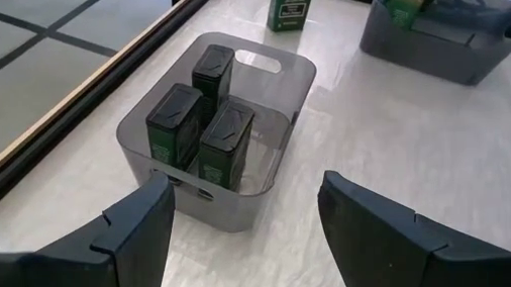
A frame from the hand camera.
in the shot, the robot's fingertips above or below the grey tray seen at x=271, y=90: Below.
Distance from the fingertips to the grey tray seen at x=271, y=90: 30.6 cm.
